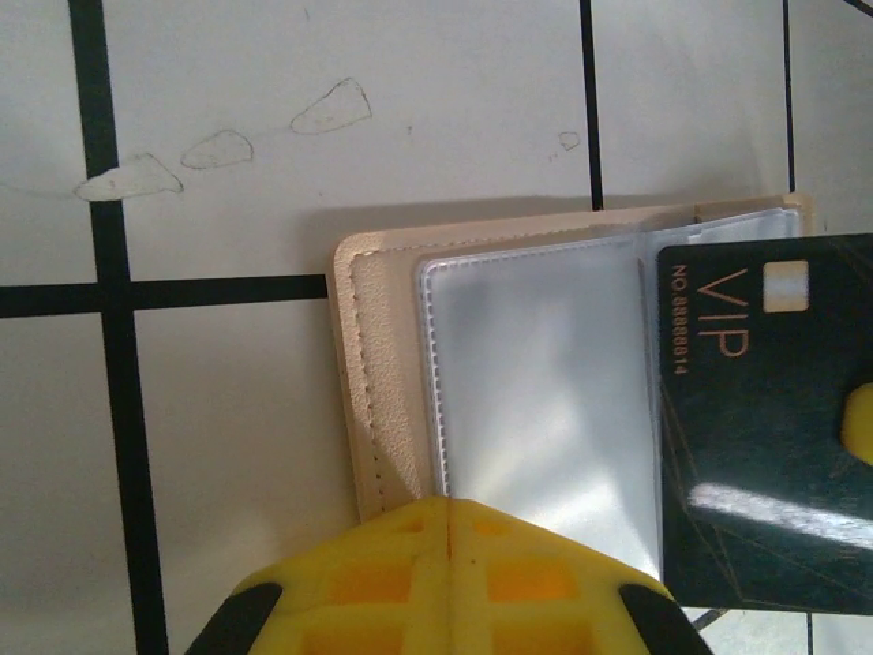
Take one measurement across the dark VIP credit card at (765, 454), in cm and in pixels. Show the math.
Actual span ~ 8.5 cm
Opposite edges: (765, 240), (765, 609)
Span in the image = 609 - 240 = 369 px
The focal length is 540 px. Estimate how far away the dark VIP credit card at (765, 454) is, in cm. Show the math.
Distance from the camera = focal length * actual span / span in the image = 540 * 8.5 / 369 = 12.4 cm
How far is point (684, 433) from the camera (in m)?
0.125
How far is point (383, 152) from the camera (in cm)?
9.5
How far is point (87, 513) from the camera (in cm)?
7.1
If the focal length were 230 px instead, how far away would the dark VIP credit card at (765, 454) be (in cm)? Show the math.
Distance from the camera = focal length * actual span / span in the image = 230 * 8.5 / 369 = 5.3 cm
